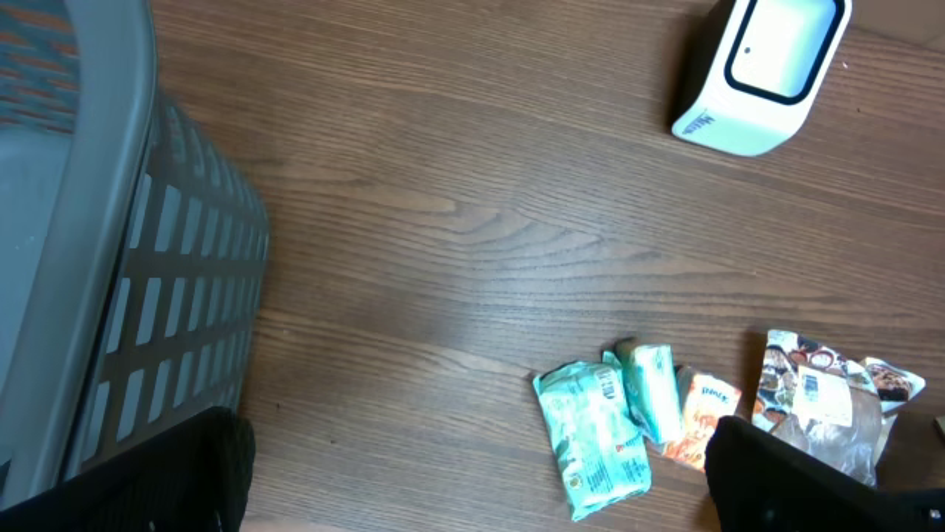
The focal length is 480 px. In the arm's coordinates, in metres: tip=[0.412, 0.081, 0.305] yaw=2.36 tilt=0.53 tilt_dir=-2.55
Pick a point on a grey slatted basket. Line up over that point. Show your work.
Grey slatted basket: at (185, 215)
Where the gripper would land: (430, 328)
Gap right in the image ≈ -0.110 m
Gap up in the image ≈ 0.060 m
Image right, in the arm's axes = (cos(yaw), sin(yaw)) = (cos(2.36), sin(2.36)) = (-0.710, 0.704)
Image up, in the arm's axes = (-sin(yaw), cos(yaw)) = (-0.704, -0.710)
Move = gap right × image right + gap up × image up = -0.110 × (-0.710, 0.704) + 0.060 × (-0.704, -0.710) = (0.036, -0.120) m
Target = tip + move = (0.412, 0.081) + (0.036, -0.120) = (0.448, -0.039) m
Distance to move = √(0.036² + (-0.120)²) = 0.125 m
Already lined up (within 0.02 m)? 0.125 ≥ 0.02, so no
